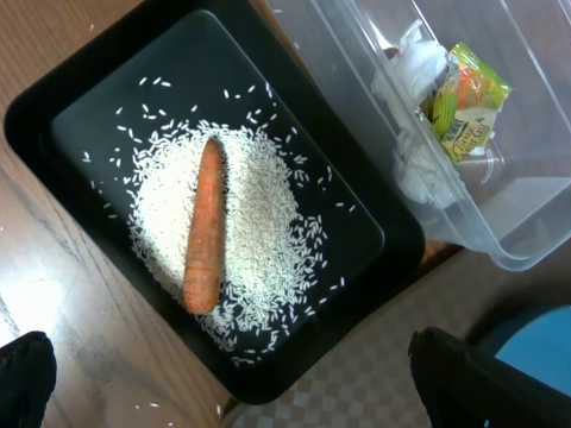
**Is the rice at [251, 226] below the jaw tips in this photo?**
no

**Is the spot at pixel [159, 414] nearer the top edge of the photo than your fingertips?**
no

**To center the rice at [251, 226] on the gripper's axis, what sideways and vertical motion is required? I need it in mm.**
right 17 millimetres and down 72 millimetres

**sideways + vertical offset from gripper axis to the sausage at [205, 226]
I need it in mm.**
left 18 millimetres and down 59 millimetres

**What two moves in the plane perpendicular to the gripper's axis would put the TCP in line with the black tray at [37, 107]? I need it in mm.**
left 131 millimetres and up 22 millimetres

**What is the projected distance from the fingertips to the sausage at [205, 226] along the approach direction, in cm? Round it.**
around 18 centimetres

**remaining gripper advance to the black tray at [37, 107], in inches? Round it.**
around 8 inches

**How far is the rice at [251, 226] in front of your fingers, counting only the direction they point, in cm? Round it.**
around 20 centimetres

